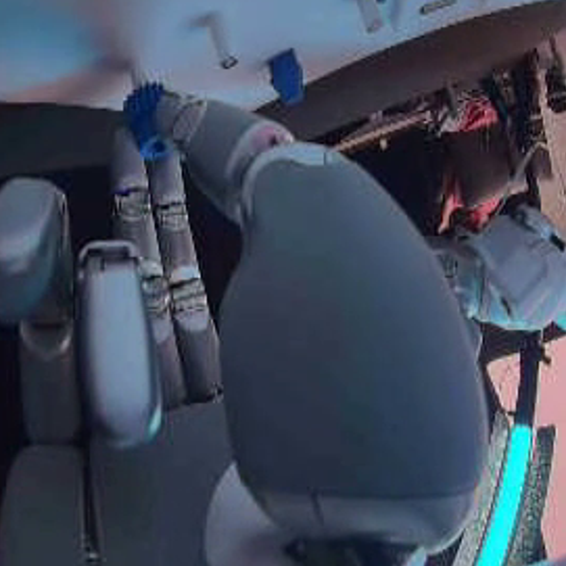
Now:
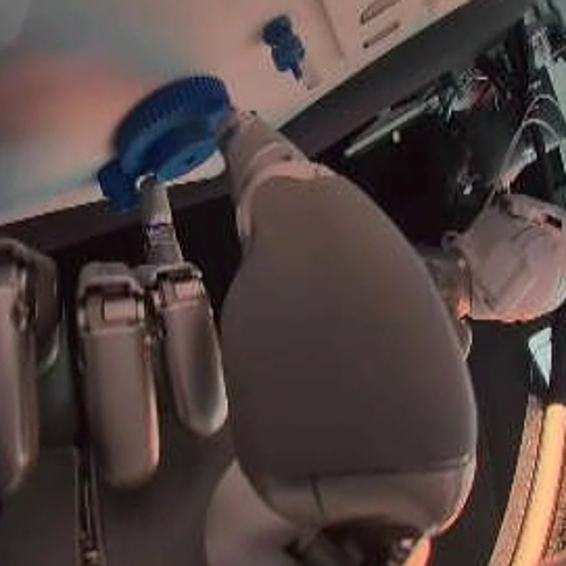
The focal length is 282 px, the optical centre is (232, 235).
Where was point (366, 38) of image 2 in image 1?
[428, 0]
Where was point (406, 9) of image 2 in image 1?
out of view
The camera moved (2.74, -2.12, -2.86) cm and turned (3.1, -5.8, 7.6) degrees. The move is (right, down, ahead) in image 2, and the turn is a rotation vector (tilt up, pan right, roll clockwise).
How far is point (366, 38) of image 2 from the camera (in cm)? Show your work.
Same point in image 1: (428, 0)
Lens distortion: too large to triangulate
Estimated depth ~ 14.2 cm
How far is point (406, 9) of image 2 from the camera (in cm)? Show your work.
Same point in image 1: out of view, so can't triangulate
Estimated depth ~ 12.4 cm
